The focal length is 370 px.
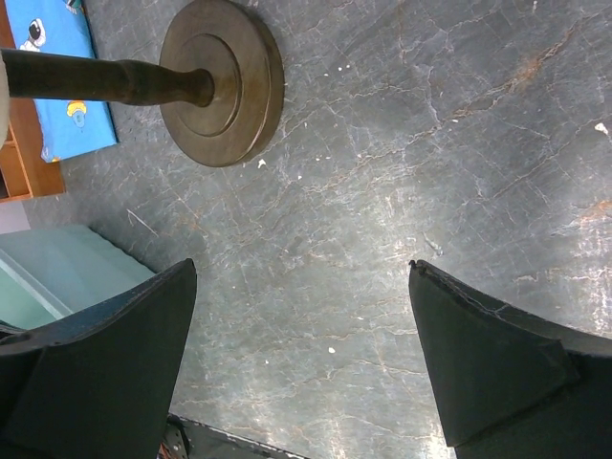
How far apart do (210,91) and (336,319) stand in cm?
24.9

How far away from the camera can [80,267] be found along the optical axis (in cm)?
49.1

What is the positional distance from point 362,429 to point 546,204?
283mm

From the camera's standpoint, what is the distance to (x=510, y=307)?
9.6cm

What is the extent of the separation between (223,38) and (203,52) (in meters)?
0.03

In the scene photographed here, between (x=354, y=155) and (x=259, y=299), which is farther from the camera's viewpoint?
(x=259, y=299)

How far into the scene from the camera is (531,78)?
23.7cm

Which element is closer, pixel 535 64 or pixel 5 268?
pixel 535 64

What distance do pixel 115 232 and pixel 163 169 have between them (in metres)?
0.16

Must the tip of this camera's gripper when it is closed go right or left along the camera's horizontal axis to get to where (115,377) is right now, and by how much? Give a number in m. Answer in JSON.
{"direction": "left", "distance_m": 0.043}

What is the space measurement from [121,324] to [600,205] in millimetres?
276

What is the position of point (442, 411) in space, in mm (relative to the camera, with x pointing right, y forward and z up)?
(43, 115, -56)

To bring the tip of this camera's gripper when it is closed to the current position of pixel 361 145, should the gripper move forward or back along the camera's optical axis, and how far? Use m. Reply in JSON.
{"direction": "forward", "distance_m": 0.161}

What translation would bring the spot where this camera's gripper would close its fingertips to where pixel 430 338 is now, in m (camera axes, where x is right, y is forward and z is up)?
(0.044, -0.025, -0.019)

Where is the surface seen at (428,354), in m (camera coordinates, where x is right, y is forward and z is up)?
(0.042, 0.126, -0.042)

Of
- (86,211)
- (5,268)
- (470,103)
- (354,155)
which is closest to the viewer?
(470,103)

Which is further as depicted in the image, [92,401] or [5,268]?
[5,268]

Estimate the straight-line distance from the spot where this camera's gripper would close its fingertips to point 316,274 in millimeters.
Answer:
222

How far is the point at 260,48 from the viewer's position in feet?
1.04

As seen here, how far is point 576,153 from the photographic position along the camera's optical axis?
0.23 m

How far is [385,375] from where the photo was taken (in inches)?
13.97

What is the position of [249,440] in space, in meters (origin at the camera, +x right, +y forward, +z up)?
(-0.076, 0.499, -0.282)

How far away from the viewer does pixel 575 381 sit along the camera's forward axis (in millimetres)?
58

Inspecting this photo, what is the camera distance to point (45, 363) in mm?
64

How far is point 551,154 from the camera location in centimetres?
24.2

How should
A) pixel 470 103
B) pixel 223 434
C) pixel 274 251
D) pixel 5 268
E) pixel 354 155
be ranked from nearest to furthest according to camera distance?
1. pixel 470 103
2. pixel 354 155
3. pixel 274 251
4. pixel 5 268
5. pixel 223 434

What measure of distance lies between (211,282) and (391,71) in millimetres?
313
